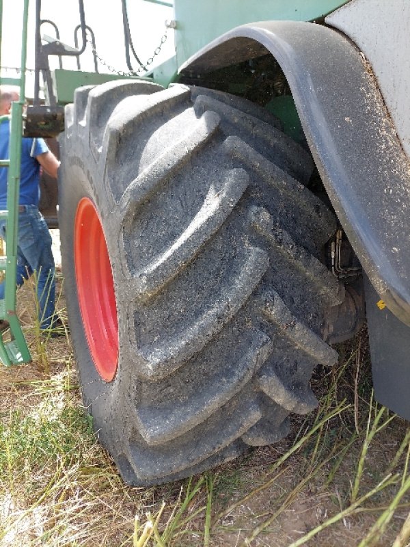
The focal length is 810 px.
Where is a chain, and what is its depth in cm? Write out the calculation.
Position in the image: (138, 70)
Endpoints: (102, 64), (160, 52)
Span in the image = sqrt((160 - 102)**2 + (64 - 52)**2) = 59 px
True span ~ 32.9 cm
Depth = focal length * true span / span in the image = 810 * 32.9 / 59 = 451.7 cm
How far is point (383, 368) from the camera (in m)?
2.983
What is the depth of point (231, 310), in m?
2.808
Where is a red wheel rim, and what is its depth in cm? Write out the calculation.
Position in the image: (96, 289)
Endpoints: (83, 197), (108, 381)
Span in the image = sqrt((108 - 83)**2 + (381 - 197)**2) = 186 px
True span ~ 92.6 cm
Depth = focal length * true span / span in the image = 810 * 92.6 / 186 = 403.3 cm
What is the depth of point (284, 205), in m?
2.876
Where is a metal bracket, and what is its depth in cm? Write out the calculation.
Position in the image: (44, 121)
Endpoints: (24, 126), (63, 117)
Span in the image = sqrt((63 - 24)**2 + (126 - 117)**2) = 40 px
True span ~ 21.8 cm
Depth = focal length * true span / span in the image = 810 * 21.8 / 40 = 441.4 cm
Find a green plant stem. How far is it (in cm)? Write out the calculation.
Position in the image: (283, 459)
Endpoints: (215, 519), (344, 403)
Span in the image = sqrt((344 - 215)**2 + (519 - 403)**2) = 173 px
True span ~ 69.1 cm
Depth = focal length * true span / span in the image = 810 * 69.1 / 173 = 323.5 cm
